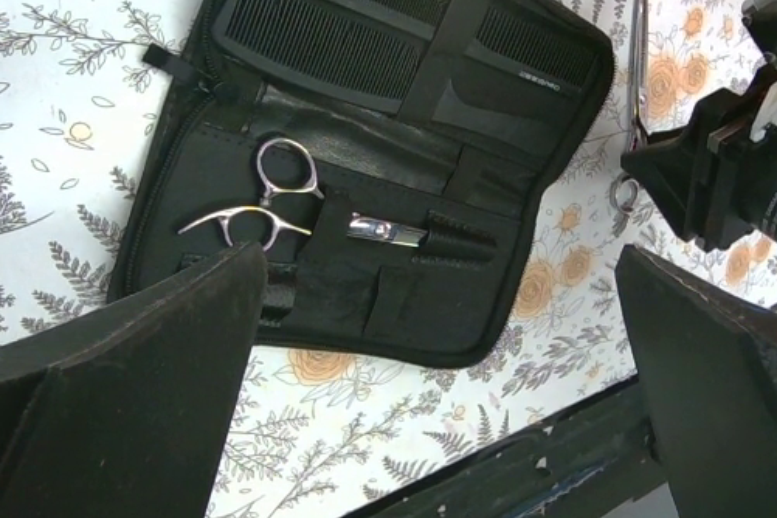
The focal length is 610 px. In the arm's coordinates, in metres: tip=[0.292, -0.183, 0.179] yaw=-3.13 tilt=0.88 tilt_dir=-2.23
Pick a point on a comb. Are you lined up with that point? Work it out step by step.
Comb: pixel (301, 44)
Going straight down, the gripper lands at: (239, 164)
Error right in the image ≈ 0.026 m
Error up in the image ≈ 0.052 m
Image right, in the arm's axes = (cos(yaw), sin(yaw)) = (cos(-3.13), sin(-3.13)) = (-1.000, -0.012)
Image up, in the arm's axes = (-sin(yaw), cos(yaw)) = (0.012, -1.000)
Move = error right × image right + error up × image up = 0.026 × (-1.000, -0.012) + 0.052 × (0.012, -1.000) = (-0.025, -0.052) m
New position = tip + move = (0.292, -0.183) + (-0.025, -0.052) = (0.267, -0.235) m
Distance to move = √((-0.025)² + (-0.052)²) = 0.058 m
Lined up (within 0.02 m)? 0.058 ≥ 0.02, so no
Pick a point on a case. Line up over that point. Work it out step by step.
Case: pixel (357, 33)
Going straight down, the gripper lands at: (239, 164)
Error right in the image ≈ 0.052 m
Error up in the image ≈ 0.056 m
Image right, in the arm's axes = (cos(yaw), sin(yaw)) = (cos(-3.13), sin(-3.13)) = (-1.000, -0.012)
Image up, in the arm's axes = (-sin(yaw), cos(yaw)) = (0.012, -1.000)
Move = error right × image right + error up × image up = 0.052 × (-1.000, -0.012) + 0.056 × (0.012, -1.000) = (-0.051, -0.057) m
New position = tip + move = (0.292, -0.183) + (-0.051, -0.057) = (0.241, -0.240) m
Distance to move = √((-0.051)² + (-0.057)²) = 0.076 m
Lined up to begin with (within 0.02 m)? 0.076 ≥ 0.02, so no
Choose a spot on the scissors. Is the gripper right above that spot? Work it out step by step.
Scissors: pixel (363, 227)
Going straight down, the gripper lands at: (239, 164)
Error right in the image ≈ 0.058 m
Error up in the image ≈ -0.038 m
Image right, in the arm's axes = (cos(yaw), sin(yaw)) = (cos(-3.13), sin(-3.13)) = (-1.000, -0.012)
Image up, in the arm's axes = (-sin(yaw), cos(yaw)) = (0.012, -1.000)
Move = error right × image right + error up × image up = 0.058 × (-1.000, -0.012) + (-0.038) × (0.012, -1.000) = (-0.058, 0.037) m
New position = tip + move = (0.292, -0.183) + (-0.058, 0.037) = (0.234, -0.146) m
Distance to move = √((-0.058)² + 0.037²) = 0.069 m
Lined up (within 0.02 m)? 0.069 ≥ 0.02, so no
